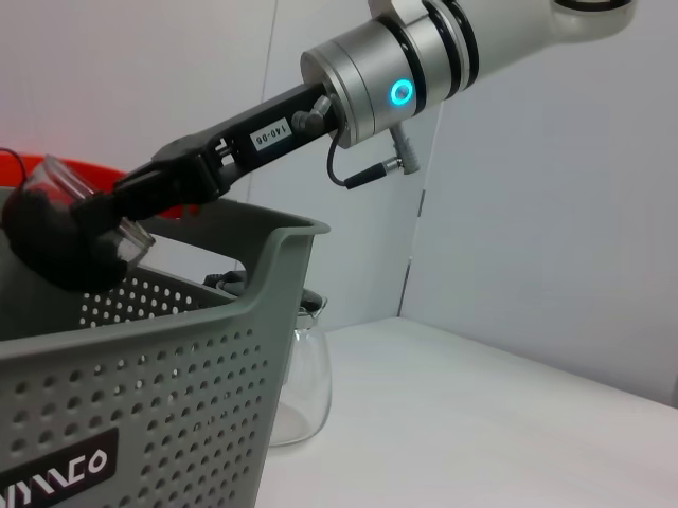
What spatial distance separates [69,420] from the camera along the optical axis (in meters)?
0.233

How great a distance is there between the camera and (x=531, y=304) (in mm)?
942

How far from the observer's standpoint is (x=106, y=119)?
526mm

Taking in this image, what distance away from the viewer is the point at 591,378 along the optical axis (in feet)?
2.974

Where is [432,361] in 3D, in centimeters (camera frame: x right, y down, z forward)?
(12.9, 13.4, 83.1)

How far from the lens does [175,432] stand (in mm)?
287

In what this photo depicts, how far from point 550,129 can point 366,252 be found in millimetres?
312

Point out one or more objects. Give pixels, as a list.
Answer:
- clear teacup (47,175)

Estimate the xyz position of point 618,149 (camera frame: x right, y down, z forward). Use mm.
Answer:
(385, -146, 876)

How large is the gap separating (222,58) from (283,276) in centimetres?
34.7

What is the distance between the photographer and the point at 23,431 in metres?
0.218

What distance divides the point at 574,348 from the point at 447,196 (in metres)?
0.288

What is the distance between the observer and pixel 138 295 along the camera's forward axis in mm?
467

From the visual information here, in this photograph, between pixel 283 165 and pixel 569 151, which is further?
pixel 569 151

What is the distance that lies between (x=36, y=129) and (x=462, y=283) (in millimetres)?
673

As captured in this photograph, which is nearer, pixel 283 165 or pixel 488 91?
pixel 283 165

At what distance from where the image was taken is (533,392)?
786 millimetres

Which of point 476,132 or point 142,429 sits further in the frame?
point 476,132
